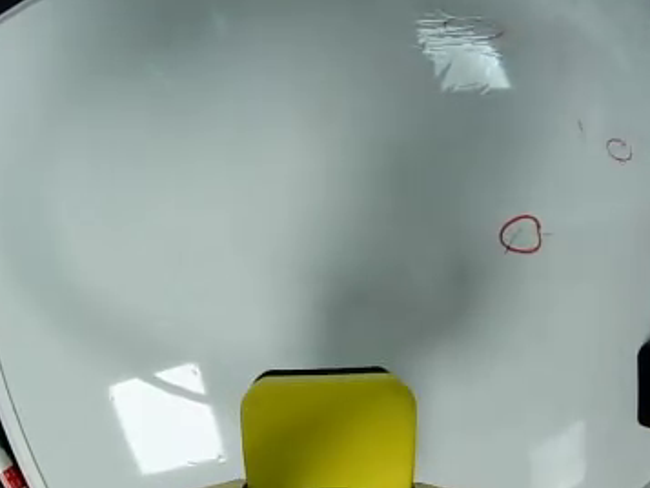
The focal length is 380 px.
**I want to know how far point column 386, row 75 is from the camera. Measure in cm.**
Its depth is about 22.4 centimeters.

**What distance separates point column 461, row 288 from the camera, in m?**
0.210 meters or so.

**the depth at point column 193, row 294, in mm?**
Maybe 193 millimeters.

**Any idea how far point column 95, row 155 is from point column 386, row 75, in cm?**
Estimated: 18.1 centimeters.

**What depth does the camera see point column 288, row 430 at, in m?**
Somewhere near 0.084 meters.

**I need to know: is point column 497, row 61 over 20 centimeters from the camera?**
Yes

